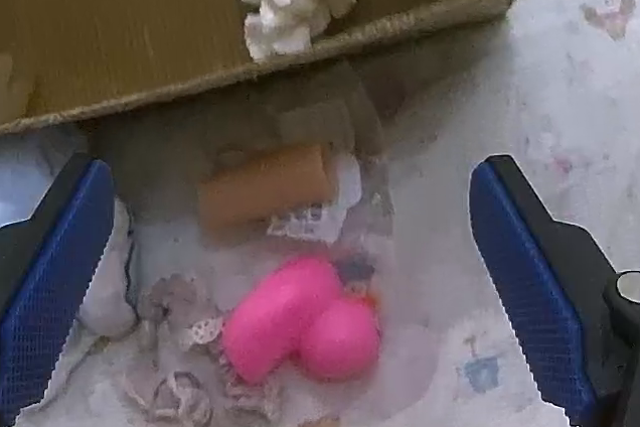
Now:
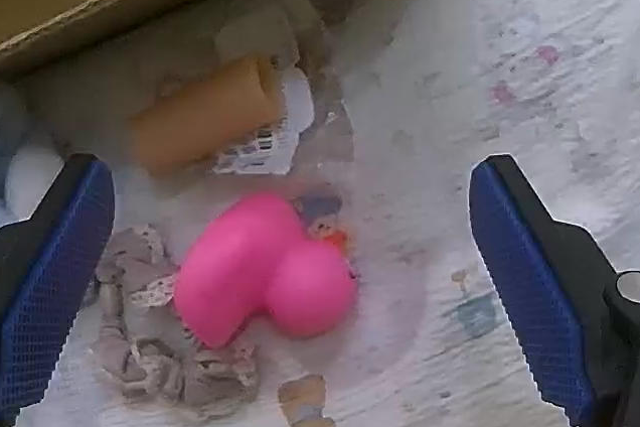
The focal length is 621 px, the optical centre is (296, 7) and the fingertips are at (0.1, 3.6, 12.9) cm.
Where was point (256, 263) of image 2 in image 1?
[302, 313]
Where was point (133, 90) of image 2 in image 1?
[199, 154]
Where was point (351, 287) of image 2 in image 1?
[376, 342]
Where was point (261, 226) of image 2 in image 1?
[309, 283]
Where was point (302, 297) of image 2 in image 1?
[333, 346]
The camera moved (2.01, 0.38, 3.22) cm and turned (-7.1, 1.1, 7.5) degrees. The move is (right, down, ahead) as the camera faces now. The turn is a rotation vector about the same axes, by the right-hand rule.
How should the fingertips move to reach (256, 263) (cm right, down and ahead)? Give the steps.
In image 1: (302, 313)
Lens distortion: too large to triangulate
Depth: about 15.3 cm
Right of the camera: about -1.0 cm
Down from the camera: about 6.7 cm
From the fingertips = (right, down, depth) - fingertips = (-1.0, 6.7, 15.3) - (0.1, 3.6, 12.9) = (-1.1, 3.1, 2.4) cm
Between the fingers? no
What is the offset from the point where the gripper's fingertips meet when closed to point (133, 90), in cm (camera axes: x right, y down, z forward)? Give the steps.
In image 1: (199, 154)
Lens distortion: small
Without the rotation = (199, 154) rotated by (7.1, -1.1, -7.5) degrees = (204, 87)
Parallax in x = 204 - 133 = 71 px
Pixels from centre = 204 - 296 = -92 px
Depth = (focal length * move right - pixels from centre * move ahead) / parallax = (621 * 2.01 - (-92) * 3.22) / 71 = (1248.21 - (-296.24)) / 71 = 1544.45 / 71 = 21.8 cm
Right of the camera: about -5.9 cm
Down from the camera: about 3.0 cm
From the fingertips = (right, down, depth) - fingertips = (-5.9, 3.0, 21.8) - (0.1, 3.6, 12.9) = (-6.0, -0.6, 8.9) cm
Between the fingers? no
